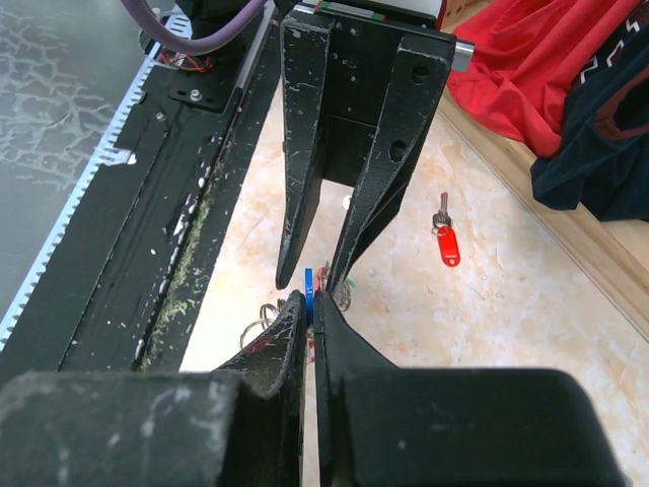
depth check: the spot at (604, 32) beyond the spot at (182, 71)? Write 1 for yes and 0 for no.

0

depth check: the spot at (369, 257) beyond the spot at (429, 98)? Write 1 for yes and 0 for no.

1

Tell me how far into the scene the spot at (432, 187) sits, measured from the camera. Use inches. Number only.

19.2

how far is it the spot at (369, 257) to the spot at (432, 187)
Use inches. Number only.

5.0

